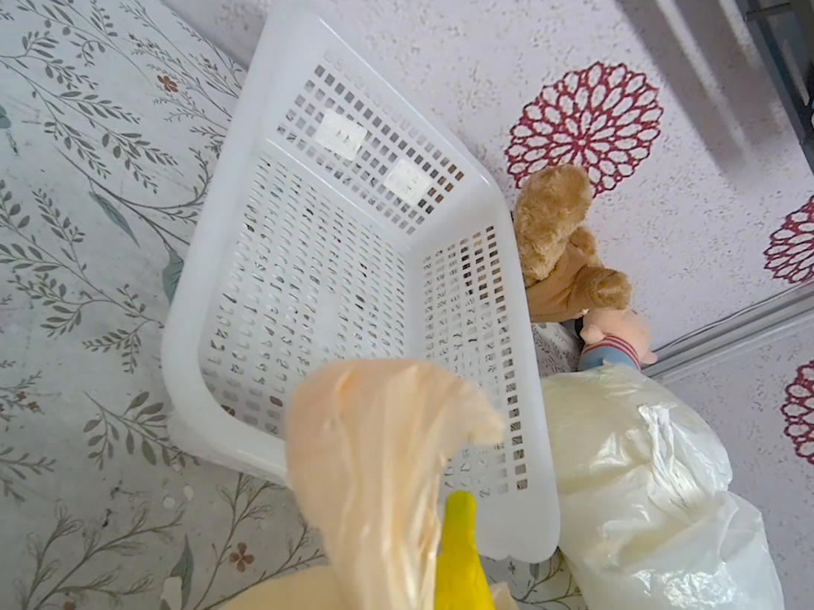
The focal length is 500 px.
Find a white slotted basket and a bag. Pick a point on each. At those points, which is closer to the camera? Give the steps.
White slotted basket: at (351, 252), depth ≈ 45.2 cm
Bag: at (660, 541), depth ≈ 41.0 cm
Depths: 41.0 < 45.2
Closer to the camera: bag
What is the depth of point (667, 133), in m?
0.564
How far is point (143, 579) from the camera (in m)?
0.241
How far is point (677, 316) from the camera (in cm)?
83.2
